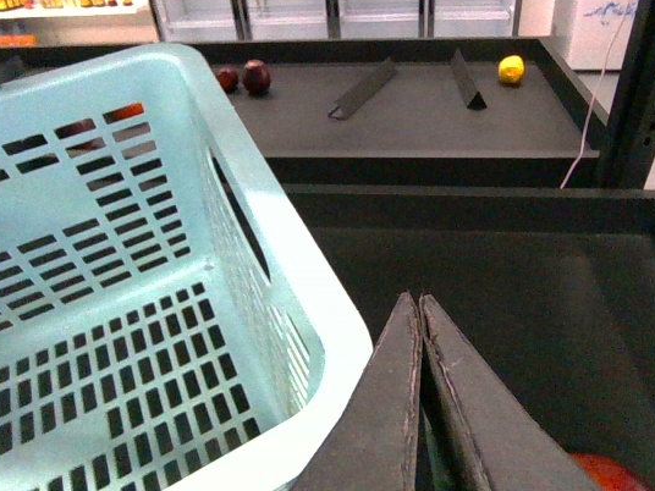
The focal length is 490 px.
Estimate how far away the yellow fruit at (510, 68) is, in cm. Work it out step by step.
Actual size ≈ 8.5 cm
Edge pixels: (510, 55), (510, 86)
Size in the image = 86 − 55 = 31 px
Distance from the camera = focal length × actual size / size in the image = 490 × 8.5 / 31 = 134.4 cm
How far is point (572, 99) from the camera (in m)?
1.10
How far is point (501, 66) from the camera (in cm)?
132.7
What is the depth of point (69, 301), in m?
0.39
